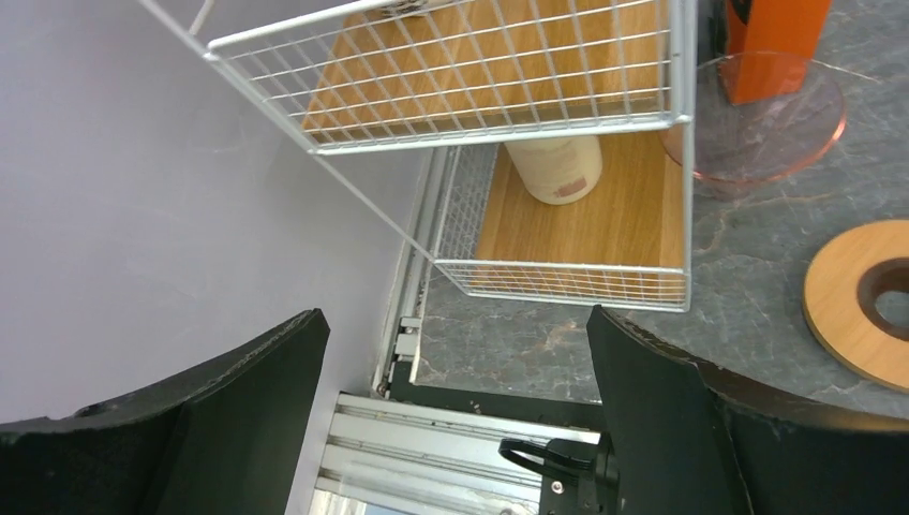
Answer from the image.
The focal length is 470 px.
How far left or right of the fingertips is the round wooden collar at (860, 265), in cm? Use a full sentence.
To line the gripper up with the round wooden collar at (860, 265), it needs to move 28.2 cm right.
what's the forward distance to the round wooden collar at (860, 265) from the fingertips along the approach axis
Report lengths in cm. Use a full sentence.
Depth-wise, along the approach, the round wooden collar at (860, 265) lies in front of the fingers by 12.0 cm.
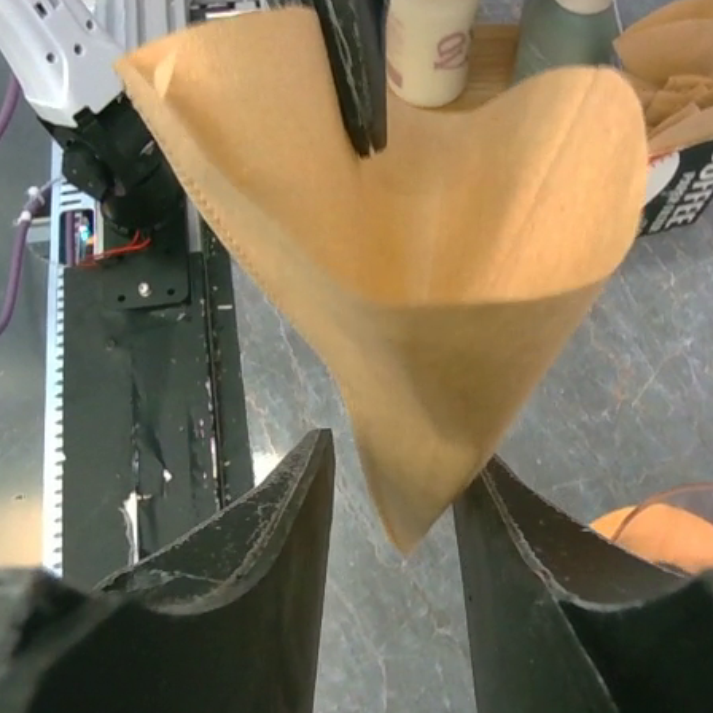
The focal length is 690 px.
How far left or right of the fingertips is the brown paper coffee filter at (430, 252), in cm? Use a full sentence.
To line the gripper up with the brown paper coffee filter at (430, 252), it needs to move 0.8 cm right.
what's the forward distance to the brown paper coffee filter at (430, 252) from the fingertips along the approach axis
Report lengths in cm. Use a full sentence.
Depth-wise, along the approach, the brown paper coffee filter at (430, 252) lies in front of the fingers by 2.7 cm.
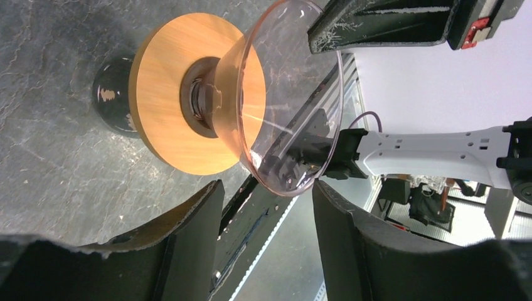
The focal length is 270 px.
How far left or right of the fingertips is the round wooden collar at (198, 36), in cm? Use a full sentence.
To line the gripper up with the round wooden collar at (198, 36), it needs to move 4.8 cm left.
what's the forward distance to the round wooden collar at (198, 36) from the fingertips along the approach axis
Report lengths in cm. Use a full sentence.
Depth-wise, along the approach, the round wooden collar at (198, 36) lies in front of the fingers by 10.1 cm.
